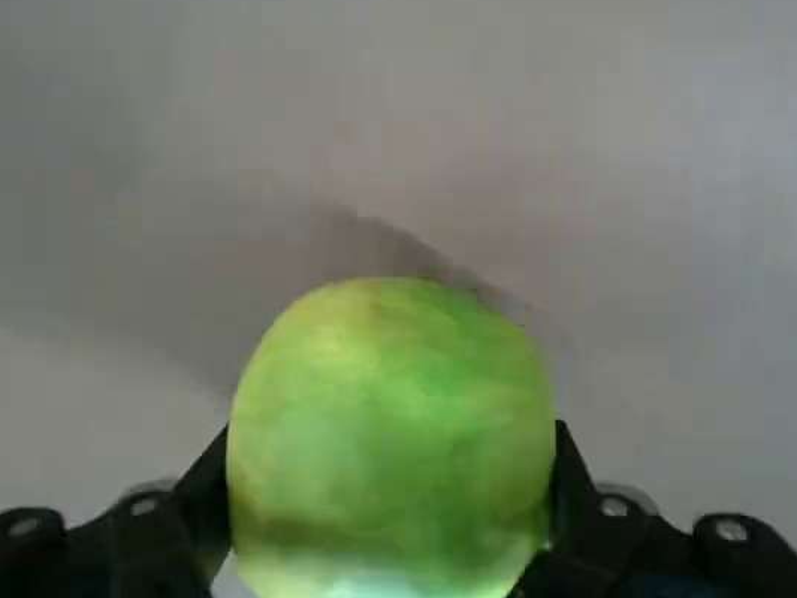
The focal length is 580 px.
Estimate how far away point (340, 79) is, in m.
0.166
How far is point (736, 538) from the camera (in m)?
0.091
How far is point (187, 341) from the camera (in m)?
0.194
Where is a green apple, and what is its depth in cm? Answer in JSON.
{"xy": [391, 450], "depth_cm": 11.7}
